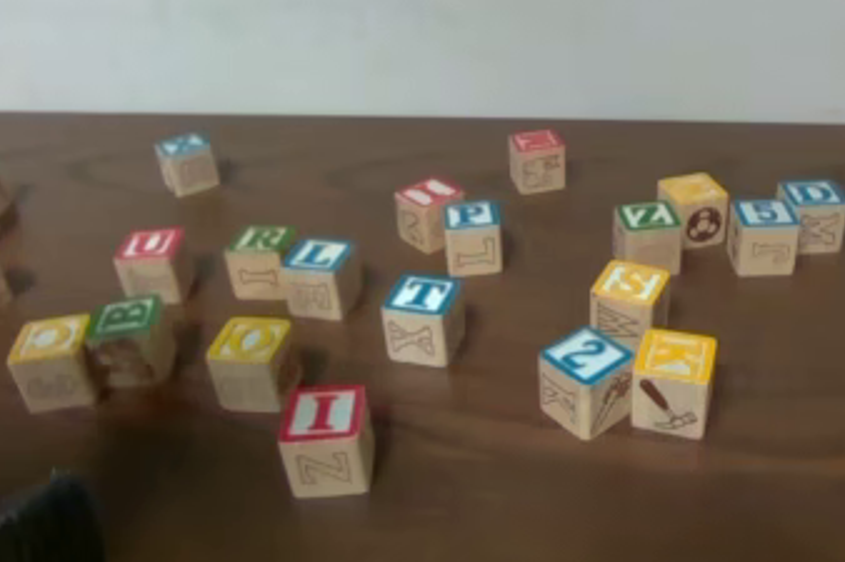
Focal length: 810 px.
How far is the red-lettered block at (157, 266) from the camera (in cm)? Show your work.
True size ~ 3.9 cm
Edges: (116, 266), (193, 266)
Size in pixels = 193 - 116 = 77 px
Distance = focal length * true size / size in pixels = 810 * 3.9 / 77 = 41.0 cm
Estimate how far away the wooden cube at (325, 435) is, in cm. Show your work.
True size ~ 4.1 cm
Edges: (323, 387), (329, 494)
Size in pixels = sqrt((329 - 323)**2 + (494 - 387)**2) = 107 px
Distance = focal length * true size / size in pixels = 810 * 4.1 / 107 = 31.0 cm
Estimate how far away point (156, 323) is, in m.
0.374
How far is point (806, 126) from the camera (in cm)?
58.2
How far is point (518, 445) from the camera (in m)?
0.334
